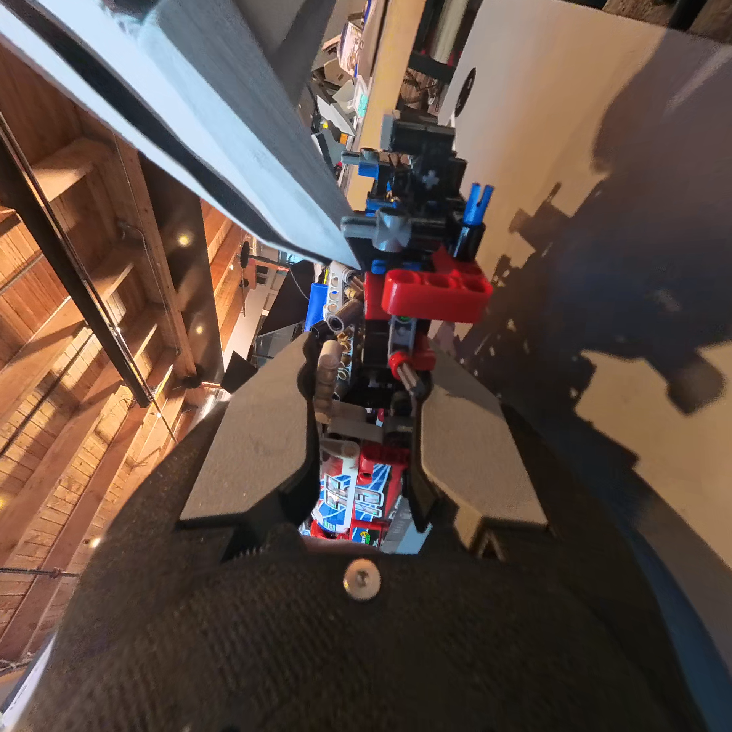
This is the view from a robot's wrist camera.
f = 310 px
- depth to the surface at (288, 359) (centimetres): 11
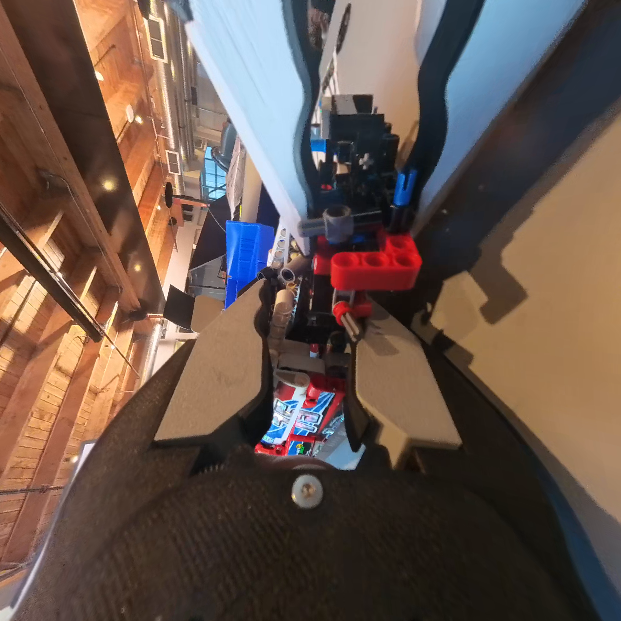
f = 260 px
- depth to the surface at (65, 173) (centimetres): 368
